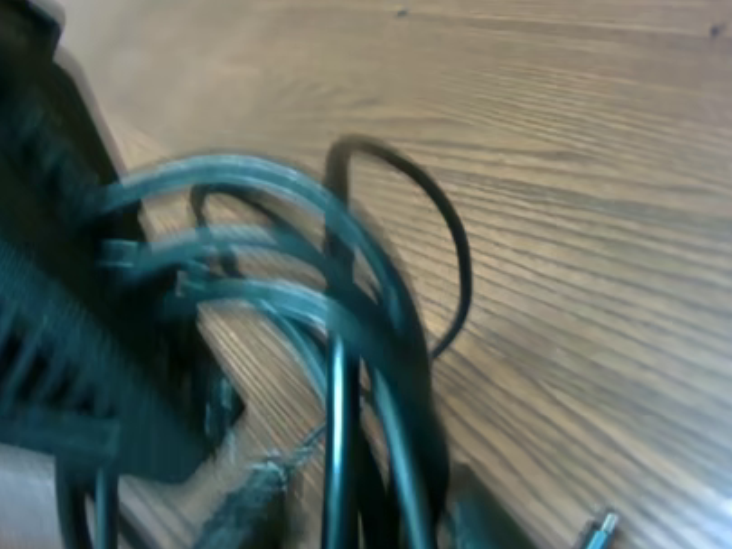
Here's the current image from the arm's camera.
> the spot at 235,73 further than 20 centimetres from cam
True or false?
True.
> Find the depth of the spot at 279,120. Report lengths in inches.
20.3 inches.
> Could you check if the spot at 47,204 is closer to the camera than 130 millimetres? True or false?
True.
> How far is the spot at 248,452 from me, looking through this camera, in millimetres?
333 millimetres.
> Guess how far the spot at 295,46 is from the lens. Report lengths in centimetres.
57.8 centimetres.
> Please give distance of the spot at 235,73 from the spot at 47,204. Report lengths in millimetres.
566 millimetres.
